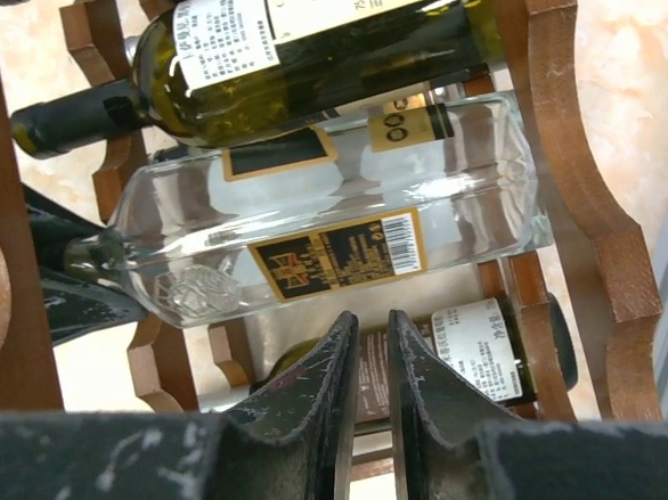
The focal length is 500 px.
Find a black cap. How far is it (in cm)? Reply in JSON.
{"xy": [96, 115], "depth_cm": 25.5}
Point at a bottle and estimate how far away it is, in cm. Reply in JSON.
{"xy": [377, 206], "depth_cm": 19.8}
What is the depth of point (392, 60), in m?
0.217
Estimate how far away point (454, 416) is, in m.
0.075
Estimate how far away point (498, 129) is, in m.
0.198
